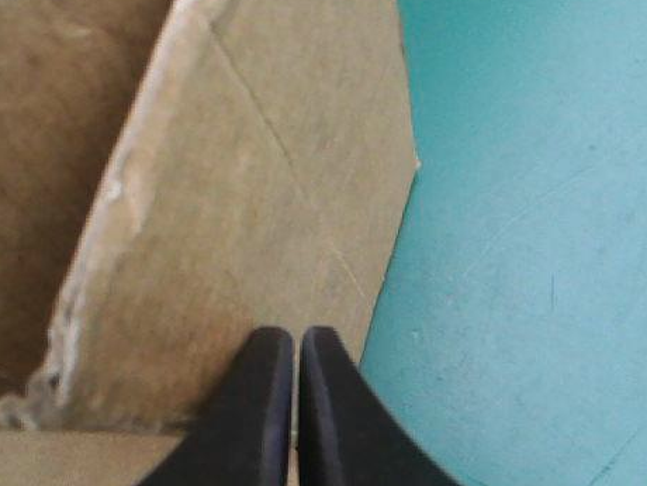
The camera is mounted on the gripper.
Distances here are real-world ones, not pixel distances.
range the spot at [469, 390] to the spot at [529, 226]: 0.061 m
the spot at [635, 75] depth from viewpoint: 0.258 m
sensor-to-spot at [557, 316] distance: 0.235 m
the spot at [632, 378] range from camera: 0.227 m
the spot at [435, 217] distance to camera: 0.251 m
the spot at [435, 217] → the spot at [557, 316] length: 0.051 m
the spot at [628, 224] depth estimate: 0.242 m
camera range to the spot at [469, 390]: 0.232 m
